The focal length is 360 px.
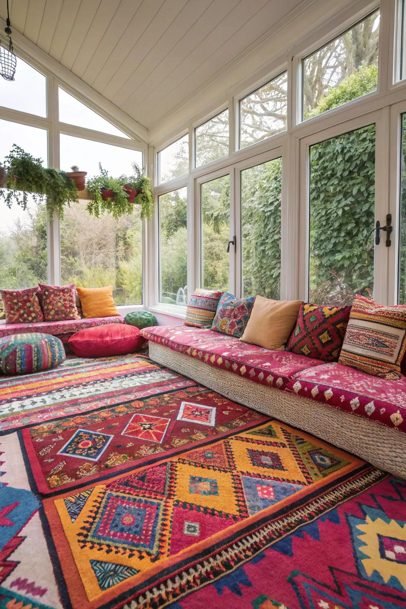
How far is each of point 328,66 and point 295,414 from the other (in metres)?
2.78

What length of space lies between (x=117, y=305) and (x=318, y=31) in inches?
162

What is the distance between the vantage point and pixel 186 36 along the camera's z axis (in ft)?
12.1

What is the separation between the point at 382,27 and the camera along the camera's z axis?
246cm

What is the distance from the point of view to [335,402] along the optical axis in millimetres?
1907

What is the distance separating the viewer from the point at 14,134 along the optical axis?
4.57m

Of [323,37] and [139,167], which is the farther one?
[139,167]

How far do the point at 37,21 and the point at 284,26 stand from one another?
9.88 feet

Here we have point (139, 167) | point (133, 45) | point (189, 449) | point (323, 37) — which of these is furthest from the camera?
point (139, 167)

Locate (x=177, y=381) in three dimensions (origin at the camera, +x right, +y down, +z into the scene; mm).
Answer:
(-236, 721, 3338)

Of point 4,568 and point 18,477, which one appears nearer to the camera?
point 4,568

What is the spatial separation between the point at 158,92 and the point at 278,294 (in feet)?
10.7

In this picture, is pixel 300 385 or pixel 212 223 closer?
pixel 300 385

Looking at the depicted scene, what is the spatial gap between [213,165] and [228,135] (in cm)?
36

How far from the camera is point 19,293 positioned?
14.4 ft

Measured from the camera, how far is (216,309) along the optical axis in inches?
154

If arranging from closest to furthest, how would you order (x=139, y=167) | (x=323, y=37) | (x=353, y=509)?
1. (x=353, y=509)
2. (x=323, y=37)
3. (x=139, y=167)

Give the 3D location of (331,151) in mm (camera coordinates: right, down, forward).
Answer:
(1056, -1258, 2926)

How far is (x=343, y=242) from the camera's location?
284 cm

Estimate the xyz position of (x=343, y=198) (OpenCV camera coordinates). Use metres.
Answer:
(1.12, -0.84, 2.83)

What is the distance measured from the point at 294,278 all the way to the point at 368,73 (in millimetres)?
1636

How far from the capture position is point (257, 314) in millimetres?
3105

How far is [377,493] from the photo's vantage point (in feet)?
5.34
